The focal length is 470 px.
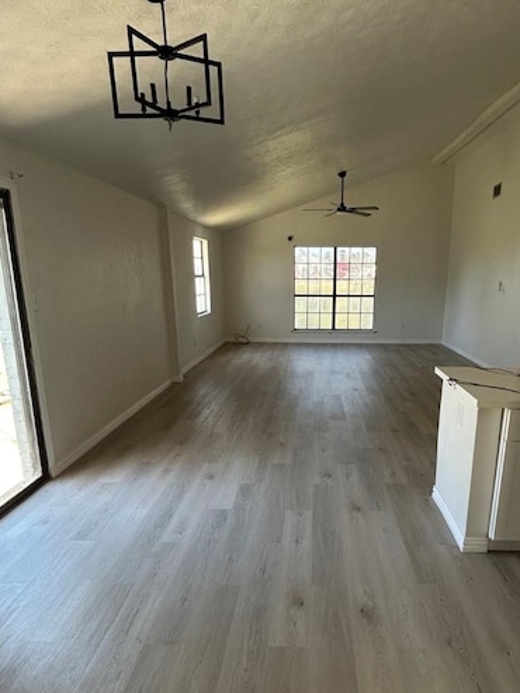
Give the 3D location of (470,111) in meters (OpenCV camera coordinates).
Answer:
(2.52, -2.70, 5.75)

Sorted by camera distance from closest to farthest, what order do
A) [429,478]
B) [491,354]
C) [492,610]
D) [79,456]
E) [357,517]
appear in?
[492,610] < [357,517] < [429,478] < [79,456] < [491,354]

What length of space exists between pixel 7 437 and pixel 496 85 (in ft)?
18.0

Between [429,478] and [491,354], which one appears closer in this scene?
[429,478]

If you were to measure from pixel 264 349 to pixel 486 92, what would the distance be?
539 cm

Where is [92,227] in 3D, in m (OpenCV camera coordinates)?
(-1.39, -0.96, 4.33)

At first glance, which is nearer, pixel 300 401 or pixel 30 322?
pixel 30 322

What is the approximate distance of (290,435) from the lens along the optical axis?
14.0ft

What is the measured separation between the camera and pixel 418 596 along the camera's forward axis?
1.97 metres

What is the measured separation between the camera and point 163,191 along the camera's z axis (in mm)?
5361

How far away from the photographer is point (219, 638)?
5.88 ft

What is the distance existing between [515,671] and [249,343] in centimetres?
844

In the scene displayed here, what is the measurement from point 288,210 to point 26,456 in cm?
736

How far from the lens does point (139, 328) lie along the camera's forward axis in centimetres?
538

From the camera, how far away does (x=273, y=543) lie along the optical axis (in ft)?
8.13

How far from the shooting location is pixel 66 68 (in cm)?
258

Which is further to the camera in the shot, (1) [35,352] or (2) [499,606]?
(1) [35,352]

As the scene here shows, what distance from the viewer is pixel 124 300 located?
16.3 ft

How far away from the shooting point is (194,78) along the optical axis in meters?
2.98

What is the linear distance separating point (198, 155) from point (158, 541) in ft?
10.8

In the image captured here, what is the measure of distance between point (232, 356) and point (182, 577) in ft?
20.6

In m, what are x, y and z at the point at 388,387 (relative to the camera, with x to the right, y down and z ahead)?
(1.73, 0.59, 6.05)

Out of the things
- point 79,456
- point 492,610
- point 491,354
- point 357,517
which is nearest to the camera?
point 492,610
